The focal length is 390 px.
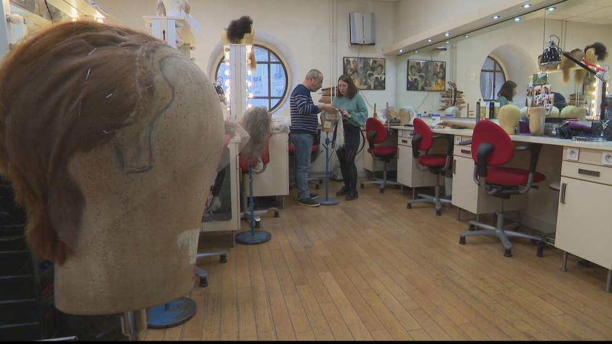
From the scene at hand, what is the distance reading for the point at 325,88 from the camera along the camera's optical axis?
6250 millimetres

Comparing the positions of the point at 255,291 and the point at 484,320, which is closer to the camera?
the point at 484,320

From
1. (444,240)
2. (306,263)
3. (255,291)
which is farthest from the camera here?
(444,240)

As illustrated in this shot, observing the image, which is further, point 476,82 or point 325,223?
point 476,82

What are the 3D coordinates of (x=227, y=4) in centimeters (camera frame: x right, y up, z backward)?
(-119, 253, -583)

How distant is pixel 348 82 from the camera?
15.3ft

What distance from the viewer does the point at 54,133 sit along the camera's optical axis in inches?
22.6

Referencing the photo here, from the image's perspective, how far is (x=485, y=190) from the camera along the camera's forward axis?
3.09m

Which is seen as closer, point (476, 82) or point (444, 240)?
point (444, 240)

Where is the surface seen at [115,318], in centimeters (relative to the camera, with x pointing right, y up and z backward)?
(-69, -53, -139)

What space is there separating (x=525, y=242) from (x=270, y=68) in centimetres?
457

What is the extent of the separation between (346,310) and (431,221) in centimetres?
202

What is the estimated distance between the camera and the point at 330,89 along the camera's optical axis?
20.4ft

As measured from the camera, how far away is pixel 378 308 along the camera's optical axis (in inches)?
81.9

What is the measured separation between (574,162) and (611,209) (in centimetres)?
38

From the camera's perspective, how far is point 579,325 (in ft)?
6.24

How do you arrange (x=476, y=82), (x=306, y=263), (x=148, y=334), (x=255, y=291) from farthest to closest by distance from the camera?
(x=476, y=82) > (x=306, y=263) > (x=255, y=291) > (x=148, y=334)

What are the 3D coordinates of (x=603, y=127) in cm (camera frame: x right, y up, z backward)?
(202, 30, -262)

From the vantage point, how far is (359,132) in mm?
4723

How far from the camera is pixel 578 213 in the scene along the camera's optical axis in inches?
94.7

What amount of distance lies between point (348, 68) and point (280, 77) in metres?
1.13

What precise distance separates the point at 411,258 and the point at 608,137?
1.51 meters

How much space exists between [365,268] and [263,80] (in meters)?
4.49
